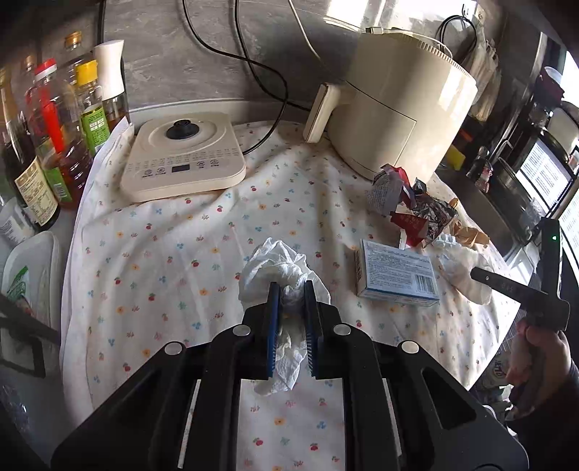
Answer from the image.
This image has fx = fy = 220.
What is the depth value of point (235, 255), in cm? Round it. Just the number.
22
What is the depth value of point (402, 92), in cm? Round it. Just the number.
23
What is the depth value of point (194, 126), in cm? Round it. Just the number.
31
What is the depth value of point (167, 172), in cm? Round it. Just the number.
24
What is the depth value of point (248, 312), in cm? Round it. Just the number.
10
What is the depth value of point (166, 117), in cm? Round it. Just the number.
34
